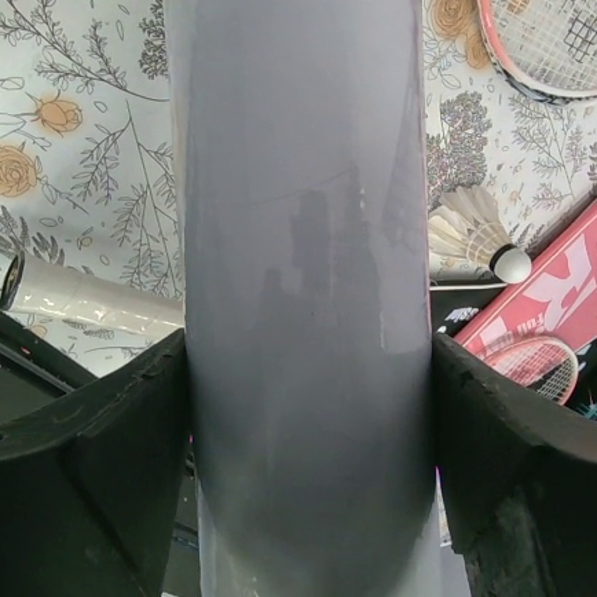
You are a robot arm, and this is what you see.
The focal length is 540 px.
Q: Suppose the shuttlecock at (468, 231) and the white tube at (43, 288) were shifted, keeping their distances from the camera, so it looked straight through both. Which would be at the back, the white tube at (43, 288) or the shuttlecock at (468, 231)?
A: The shuttlecock.
Q: Which side of the white tube at (43, 288) is the midpoint between the white tube at (43, 288) and the shuttlecock at (468, 231), left or right?
A: Right.
Q: Is the list [the shuttlecock at (468, 231), the white tube at (43, 288)] already sorted by image x from largest to smallest, with x growing rightward?
A: Yes.
